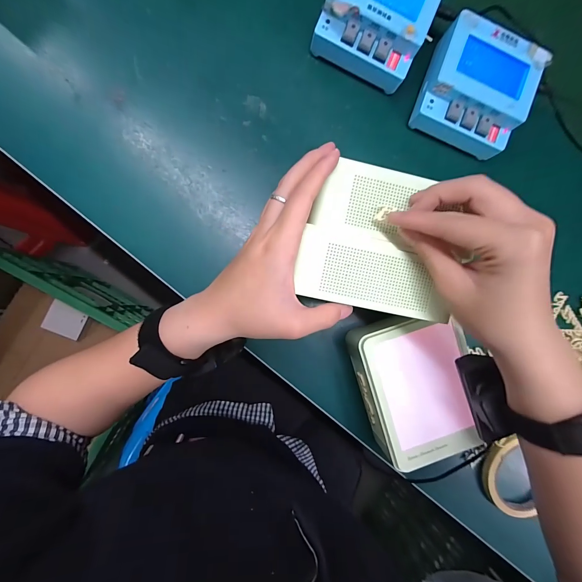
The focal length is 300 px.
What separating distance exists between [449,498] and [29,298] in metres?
1.19

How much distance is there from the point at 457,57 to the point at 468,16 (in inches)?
1.58

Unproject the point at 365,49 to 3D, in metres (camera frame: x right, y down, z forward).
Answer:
(0.074, -0.238, 0.307)

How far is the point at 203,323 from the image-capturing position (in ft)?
0.72

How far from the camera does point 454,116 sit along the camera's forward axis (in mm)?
315

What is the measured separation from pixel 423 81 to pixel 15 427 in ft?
1.65

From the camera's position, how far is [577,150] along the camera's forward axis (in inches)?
15.04

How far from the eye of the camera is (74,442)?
243 millimetres

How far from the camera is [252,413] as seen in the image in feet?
1.45

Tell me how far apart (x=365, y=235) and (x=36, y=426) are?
298 millimetres

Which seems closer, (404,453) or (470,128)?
(404,453)

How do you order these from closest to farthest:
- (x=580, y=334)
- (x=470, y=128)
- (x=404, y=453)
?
(x=404, y=453)
(x=470, y=128)
(x=580, y=334)

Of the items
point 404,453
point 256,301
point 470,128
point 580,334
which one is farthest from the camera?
point 580,334

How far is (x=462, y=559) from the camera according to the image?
728mm

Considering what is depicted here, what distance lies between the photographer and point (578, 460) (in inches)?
7.37

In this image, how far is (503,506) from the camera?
33.4cm

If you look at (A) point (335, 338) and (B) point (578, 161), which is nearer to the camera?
(A) point (335, 338)

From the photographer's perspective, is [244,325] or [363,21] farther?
[363,21]

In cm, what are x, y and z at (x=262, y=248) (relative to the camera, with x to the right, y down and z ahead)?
(-2.0, -3.0, 21.2)

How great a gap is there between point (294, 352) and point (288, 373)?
0.080 feet

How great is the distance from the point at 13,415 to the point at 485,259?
0.35 meters

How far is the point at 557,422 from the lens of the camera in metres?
0.19

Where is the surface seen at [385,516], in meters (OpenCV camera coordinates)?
(0.314, 0.751, 0.972)
